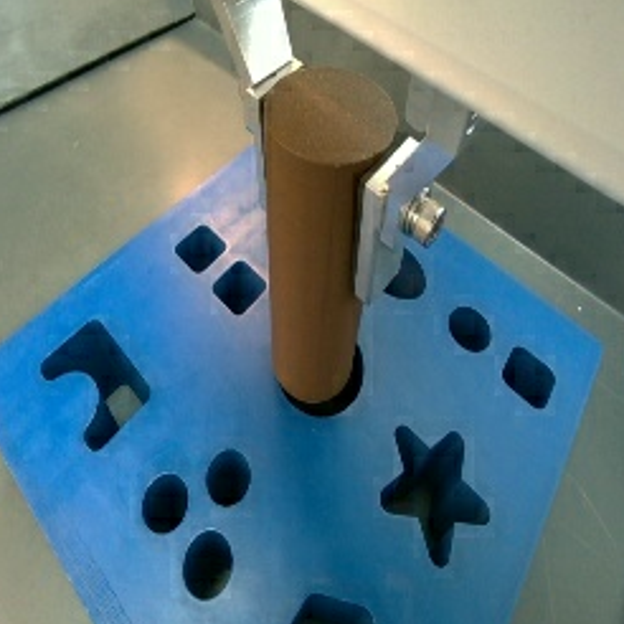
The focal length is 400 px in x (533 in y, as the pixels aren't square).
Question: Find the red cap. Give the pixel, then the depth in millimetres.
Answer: No red cap in this image.

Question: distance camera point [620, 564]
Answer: 212 millimeters.

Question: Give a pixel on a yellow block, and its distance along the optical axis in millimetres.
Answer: No yellow block visible.

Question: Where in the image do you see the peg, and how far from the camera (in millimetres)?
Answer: [320, 239], 118 millimeters

